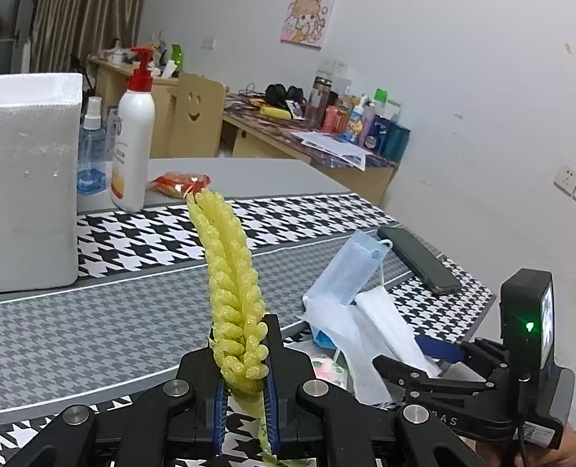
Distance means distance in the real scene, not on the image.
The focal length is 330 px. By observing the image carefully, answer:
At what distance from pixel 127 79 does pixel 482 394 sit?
246.1cm

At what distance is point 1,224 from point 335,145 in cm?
102.4

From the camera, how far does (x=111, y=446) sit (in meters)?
0.055

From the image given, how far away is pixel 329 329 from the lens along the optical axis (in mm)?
275

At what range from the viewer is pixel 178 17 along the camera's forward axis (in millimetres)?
2261

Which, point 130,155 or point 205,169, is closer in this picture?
point 130,155

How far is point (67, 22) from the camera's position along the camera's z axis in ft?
7.442

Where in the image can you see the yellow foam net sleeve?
(228, 279)

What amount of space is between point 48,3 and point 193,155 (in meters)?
2.922

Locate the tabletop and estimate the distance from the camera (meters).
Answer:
[2, 338], 0.164 meters

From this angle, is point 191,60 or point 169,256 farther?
point 191,60

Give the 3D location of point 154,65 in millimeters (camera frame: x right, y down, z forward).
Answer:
(-821, -1091, 1772)

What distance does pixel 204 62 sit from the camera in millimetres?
2084

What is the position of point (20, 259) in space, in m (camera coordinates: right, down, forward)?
(-0.208, 0.020, 0.193)

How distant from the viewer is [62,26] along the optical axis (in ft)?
7.417

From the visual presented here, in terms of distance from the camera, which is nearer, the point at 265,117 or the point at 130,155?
the point at 130,155

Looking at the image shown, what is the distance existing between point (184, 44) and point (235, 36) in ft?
2.336

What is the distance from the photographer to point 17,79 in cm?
22.6

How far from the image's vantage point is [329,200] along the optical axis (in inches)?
23.65
